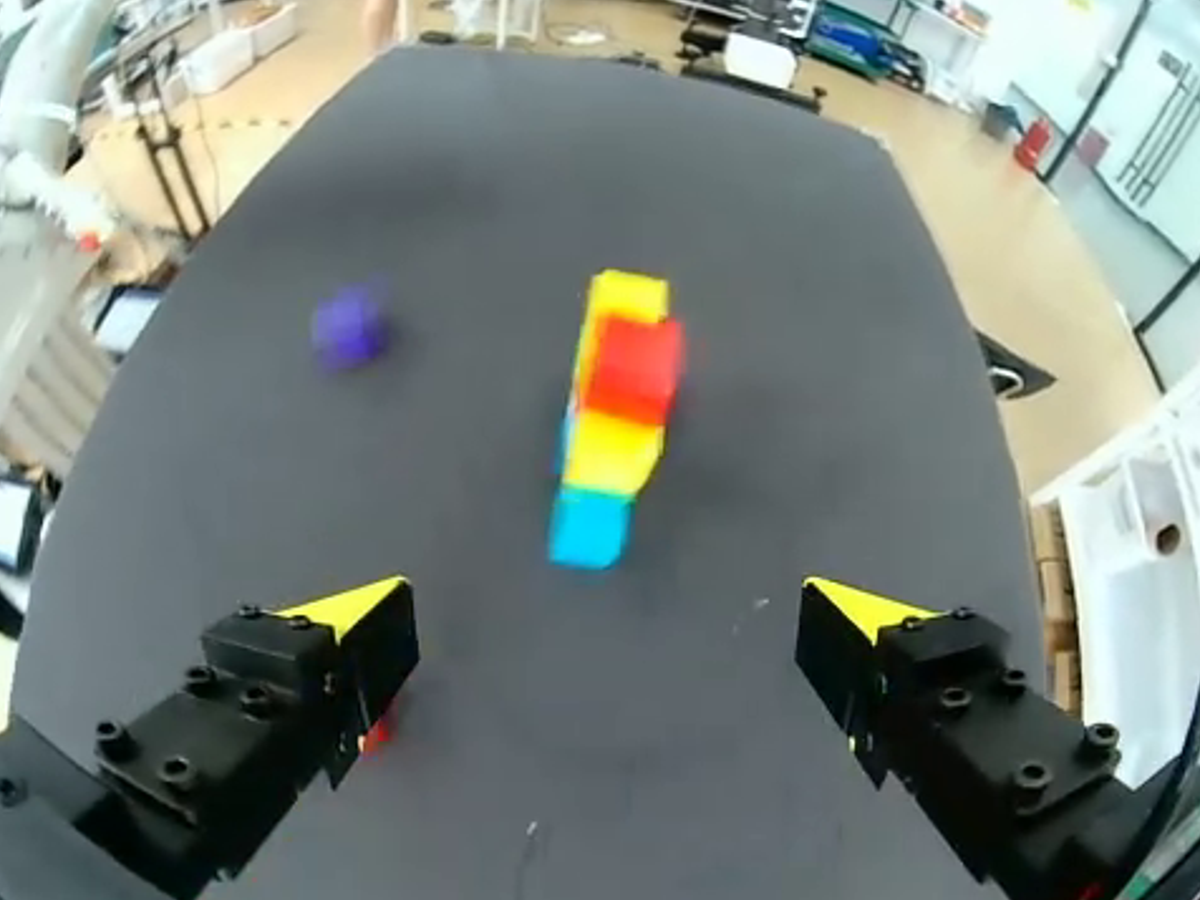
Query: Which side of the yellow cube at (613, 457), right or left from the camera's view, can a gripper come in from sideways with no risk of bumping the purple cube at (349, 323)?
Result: Right
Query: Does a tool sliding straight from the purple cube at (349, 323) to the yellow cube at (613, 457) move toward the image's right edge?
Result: Yes
